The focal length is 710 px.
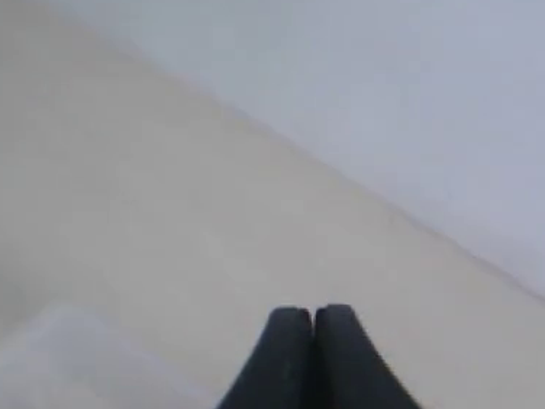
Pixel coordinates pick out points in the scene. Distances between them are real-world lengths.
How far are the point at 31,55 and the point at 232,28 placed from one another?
193mm

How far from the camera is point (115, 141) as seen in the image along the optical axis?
1.784 feet

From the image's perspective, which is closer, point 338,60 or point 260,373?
point 260,373

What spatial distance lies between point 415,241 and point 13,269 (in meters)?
0.266

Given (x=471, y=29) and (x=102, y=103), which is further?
(x=102, y=103)

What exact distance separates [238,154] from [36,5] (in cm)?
25.6

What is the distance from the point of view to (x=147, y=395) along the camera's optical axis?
0.401 meters

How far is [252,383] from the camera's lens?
9.2 centimetres

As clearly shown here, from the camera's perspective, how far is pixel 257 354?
0.100m

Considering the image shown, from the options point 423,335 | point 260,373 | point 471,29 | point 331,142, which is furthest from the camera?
point 331,142

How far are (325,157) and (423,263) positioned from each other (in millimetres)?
109

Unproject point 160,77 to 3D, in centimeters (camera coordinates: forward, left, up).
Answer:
(59.9, 9.4, 10.7)

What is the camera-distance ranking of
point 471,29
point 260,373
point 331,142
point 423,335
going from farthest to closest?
point 331,142 > point 423,335 > point 471,29 > point 260,373

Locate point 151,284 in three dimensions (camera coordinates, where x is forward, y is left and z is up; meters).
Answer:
(0.454, 0.075, -0.050)

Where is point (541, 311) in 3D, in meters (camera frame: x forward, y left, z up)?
(0.475, -0.179, -0.071)

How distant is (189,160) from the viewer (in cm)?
53.7

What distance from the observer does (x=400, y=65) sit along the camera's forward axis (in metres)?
0.439

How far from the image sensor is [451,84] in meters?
0.423

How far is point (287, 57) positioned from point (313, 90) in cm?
3.0

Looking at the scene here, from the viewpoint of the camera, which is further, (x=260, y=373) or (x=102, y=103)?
(x=102, y=103)

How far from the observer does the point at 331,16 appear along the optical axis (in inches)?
17.81

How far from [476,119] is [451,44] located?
0.052 metres

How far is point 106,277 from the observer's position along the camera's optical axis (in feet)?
1.492
